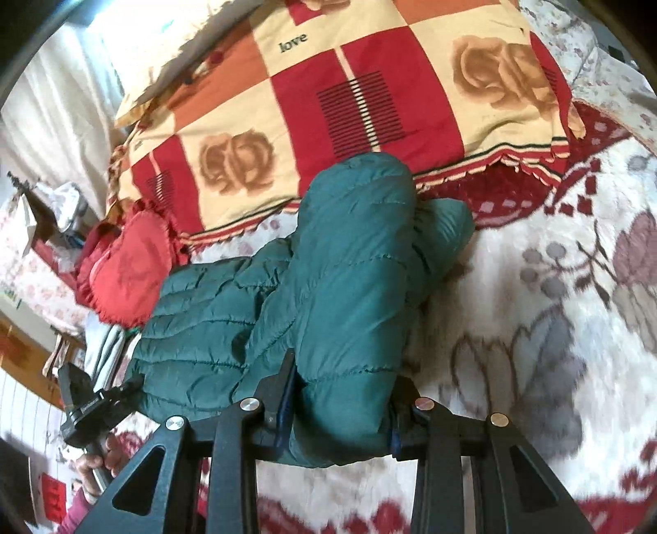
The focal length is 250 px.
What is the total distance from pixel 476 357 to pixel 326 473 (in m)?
0.15

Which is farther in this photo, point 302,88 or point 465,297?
point 302,88

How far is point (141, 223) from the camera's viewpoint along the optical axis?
567 mm

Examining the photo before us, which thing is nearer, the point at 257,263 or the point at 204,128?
the point at 257,263

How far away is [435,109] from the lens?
284 millimetres

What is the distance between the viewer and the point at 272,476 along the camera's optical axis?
0.18m

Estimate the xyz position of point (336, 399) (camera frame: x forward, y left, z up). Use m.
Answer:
(0.083, -0.002, -0.038)

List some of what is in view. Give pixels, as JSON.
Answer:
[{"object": "cream square", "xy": [292, 42]}]

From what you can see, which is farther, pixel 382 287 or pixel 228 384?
pixel 228 384

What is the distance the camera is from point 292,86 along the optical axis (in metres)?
0.33

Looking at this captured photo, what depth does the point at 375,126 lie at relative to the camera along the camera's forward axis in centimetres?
33.1

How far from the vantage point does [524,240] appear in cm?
21.8

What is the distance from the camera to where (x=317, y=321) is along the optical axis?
106mm

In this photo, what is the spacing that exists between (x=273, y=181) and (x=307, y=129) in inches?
4.54

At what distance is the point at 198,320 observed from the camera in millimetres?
233

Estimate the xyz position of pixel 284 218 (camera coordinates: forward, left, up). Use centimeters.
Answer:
(46.0, 8.9, 13.8)

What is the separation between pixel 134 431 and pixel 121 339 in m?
0.27

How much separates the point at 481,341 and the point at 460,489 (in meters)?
0.17
